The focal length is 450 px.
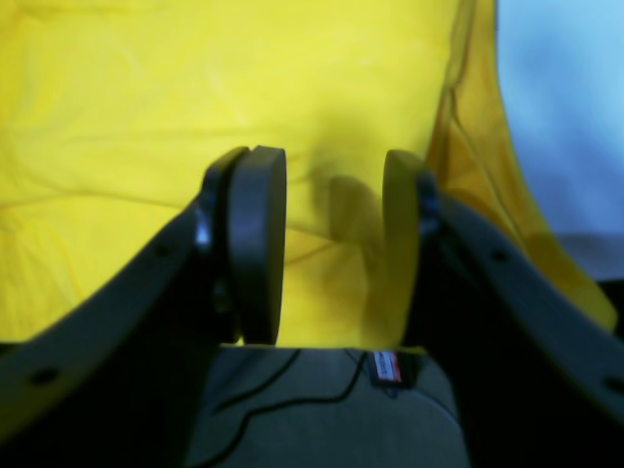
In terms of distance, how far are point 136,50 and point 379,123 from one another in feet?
0.411

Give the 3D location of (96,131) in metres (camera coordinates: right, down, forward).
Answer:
(-0.111, -0.053, 0.234)

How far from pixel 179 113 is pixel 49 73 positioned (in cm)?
7.6

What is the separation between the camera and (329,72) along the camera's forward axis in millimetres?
203

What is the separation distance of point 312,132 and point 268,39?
48mm

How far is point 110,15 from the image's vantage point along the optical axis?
22.1 cm

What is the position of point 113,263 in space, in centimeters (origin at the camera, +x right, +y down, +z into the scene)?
(-10.9, 1.6, 25.1)

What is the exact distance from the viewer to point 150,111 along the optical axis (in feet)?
0.741

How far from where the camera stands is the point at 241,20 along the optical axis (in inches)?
8.20

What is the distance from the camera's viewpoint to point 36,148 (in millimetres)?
243

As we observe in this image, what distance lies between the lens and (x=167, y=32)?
0.710 ft

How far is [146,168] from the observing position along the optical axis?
233mm

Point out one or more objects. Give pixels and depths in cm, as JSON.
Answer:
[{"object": "T-shirt", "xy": [130, 91], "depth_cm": 22.6}]

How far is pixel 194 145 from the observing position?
225 mm

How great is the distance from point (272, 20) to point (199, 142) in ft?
0.223
